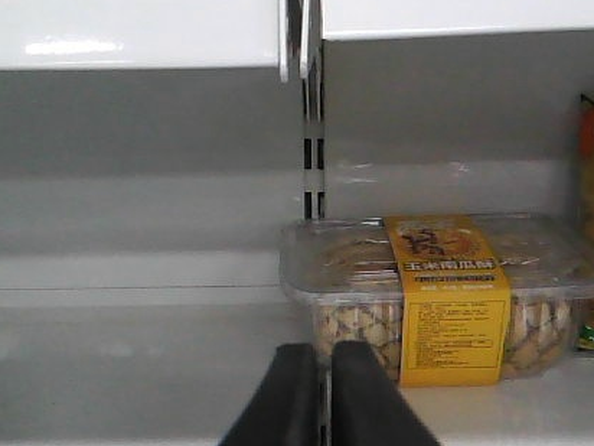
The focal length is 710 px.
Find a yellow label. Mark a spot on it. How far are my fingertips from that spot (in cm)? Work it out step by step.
Where the fingertips would meet: at (319, 397), depth ≈ 12.0 cm
Yellow label: at (443, 299), depth ≈ 48.7 cm
Ahead = object depth - fingertip depth = 48.7 - 12.0 = 36.7 cm
Right of the fingertips ≈ 8.5 cm
Down from the fingertips ≈ 2.5 cm
Straight-line distance = sqrt(ahead^2 + right^2 + down^2) = sqrt(36.7^2 + 8.5^2 + 2.5^2) = 37.8 cm
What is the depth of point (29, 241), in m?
0.655
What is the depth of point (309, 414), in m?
0.092
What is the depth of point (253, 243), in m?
0.652
